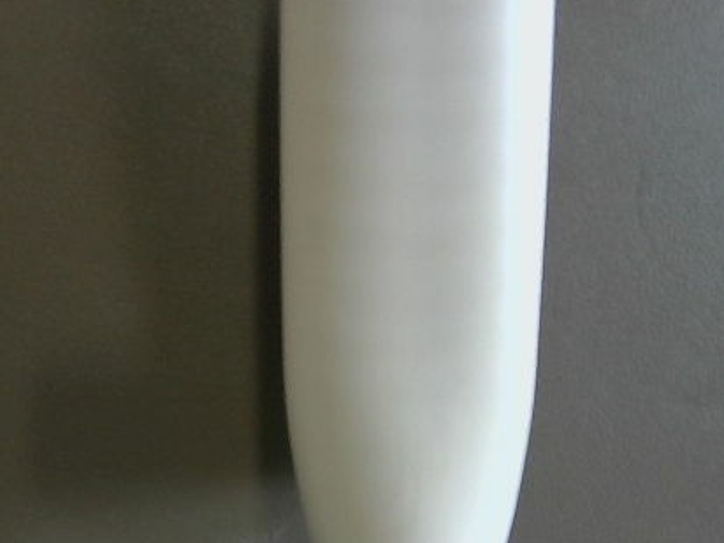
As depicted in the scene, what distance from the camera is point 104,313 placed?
0.180 meters

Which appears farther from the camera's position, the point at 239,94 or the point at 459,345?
the point at 239,94

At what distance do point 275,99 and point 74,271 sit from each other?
0.059 meters

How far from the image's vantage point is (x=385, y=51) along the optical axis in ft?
0.378

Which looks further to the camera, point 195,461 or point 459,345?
point 195,461

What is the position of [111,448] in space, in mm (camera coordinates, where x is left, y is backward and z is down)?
(57, -181, 40)

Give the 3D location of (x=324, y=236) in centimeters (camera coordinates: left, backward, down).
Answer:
(0.6, -11.8, -0.5)

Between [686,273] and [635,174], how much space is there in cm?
2.5

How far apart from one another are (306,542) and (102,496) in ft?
0.158

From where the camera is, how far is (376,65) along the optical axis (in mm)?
115

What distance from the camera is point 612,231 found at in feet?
0.608

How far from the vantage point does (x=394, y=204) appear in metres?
0.114

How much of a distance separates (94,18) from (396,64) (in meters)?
0.092

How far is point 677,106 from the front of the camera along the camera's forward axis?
0.185 meters

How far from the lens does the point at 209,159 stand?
0.589 ft

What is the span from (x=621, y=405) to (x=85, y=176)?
0.431ft

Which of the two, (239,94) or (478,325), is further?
(239,94)

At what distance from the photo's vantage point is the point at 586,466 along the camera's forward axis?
0.616 feet

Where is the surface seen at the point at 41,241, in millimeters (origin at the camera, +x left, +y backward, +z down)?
(71, -178, -7)

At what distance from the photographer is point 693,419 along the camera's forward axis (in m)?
0.189

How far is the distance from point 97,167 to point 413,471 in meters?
0.105
